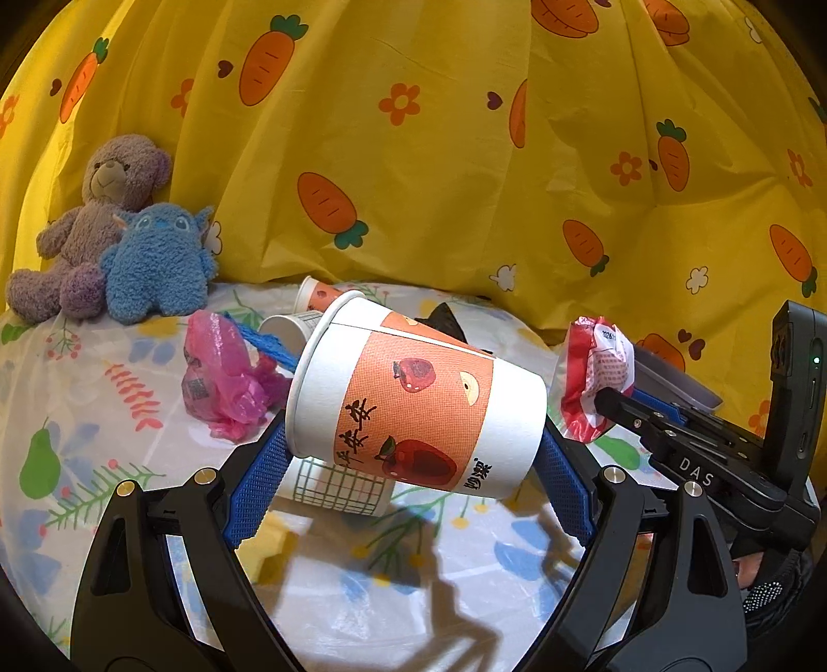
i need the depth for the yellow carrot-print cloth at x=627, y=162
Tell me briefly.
Estimated at 49.9 centimeters.
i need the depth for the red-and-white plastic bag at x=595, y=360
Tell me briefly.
Estimated at 16.5 centimeters.
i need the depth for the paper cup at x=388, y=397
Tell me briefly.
Estimated at 9.2 centimeters.
